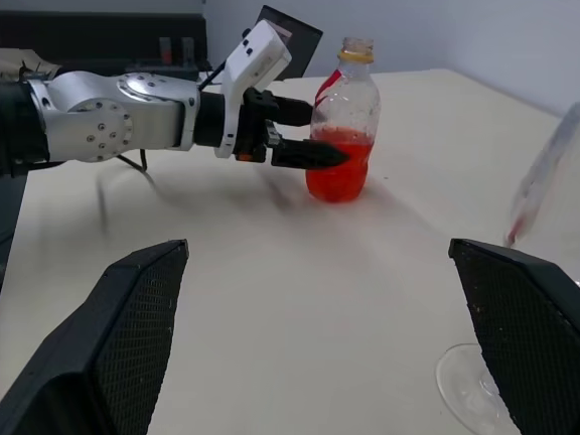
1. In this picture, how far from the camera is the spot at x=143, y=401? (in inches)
The depth is 2.8 in.
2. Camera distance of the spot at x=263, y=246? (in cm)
About 33.3 cm from the camera.
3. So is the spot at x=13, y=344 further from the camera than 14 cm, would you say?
yes
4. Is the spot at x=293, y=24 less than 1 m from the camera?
yes
